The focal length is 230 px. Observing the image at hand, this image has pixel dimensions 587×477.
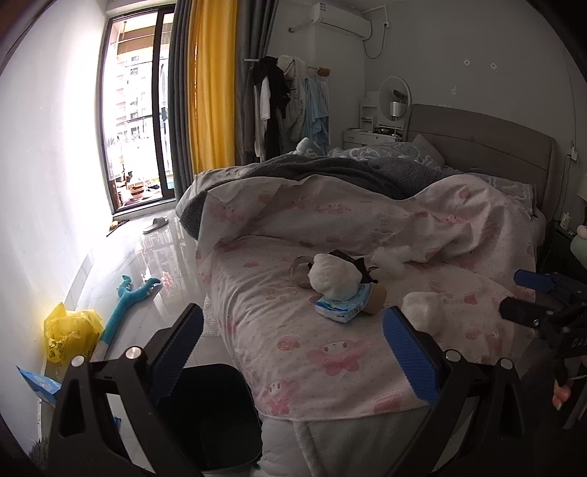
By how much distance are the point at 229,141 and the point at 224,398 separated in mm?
1974

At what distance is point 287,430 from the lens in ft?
0.628

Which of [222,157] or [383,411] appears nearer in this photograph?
[383,411]

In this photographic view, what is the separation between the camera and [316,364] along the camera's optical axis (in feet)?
0.767

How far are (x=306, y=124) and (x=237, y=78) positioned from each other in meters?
0.817

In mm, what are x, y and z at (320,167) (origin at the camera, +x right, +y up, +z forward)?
(71, 191, 543)

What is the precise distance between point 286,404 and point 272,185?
39.1 cm

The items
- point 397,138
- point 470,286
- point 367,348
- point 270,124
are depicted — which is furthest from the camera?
point 397,138

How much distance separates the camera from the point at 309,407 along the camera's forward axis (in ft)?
0.640

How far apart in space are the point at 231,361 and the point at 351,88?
2.919 metres

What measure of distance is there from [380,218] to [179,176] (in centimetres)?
183.9

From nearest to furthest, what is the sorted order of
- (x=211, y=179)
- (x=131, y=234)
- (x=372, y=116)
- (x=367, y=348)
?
(x=367, y=348) < (x=211, y=179) < (x=131, y=234) < (x=372, y=116)

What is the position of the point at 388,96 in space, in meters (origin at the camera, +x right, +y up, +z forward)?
(1.136, 1.724, 2.060)

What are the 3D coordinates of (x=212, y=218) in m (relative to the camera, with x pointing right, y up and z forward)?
(-0.163, 0.051, 0.448)

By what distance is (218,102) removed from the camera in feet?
5.403

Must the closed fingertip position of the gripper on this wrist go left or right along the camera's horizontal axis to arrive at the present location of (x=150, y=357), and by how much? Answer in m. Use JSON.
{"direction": "left", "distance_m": 0.054}

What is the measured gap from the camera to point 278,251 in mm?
464

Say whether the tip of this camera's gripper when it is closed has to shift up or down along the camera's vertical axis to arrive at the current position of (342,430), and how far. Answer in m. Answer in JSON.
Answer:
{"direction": "down", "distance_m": 0.155}

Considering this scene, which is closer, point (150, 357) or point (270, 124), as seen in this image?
point (150, 357)

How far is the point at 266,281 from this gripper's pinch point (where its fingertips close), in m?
0.249

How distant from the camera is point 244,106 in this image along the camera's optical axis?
1.669 metres

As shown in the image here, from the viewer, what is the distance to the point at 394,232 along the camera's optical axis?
43.2 cm

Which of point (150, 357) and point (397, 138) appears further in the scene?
point (397, 138)

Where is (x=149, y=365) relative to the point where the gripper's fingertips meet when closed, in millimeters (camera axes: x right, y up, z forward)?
(-52, -10, -68)

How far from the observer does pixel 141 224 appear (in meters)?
1.694

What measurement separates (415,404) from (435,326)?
0.105 meters

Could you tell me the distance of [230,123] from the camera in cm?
179.8
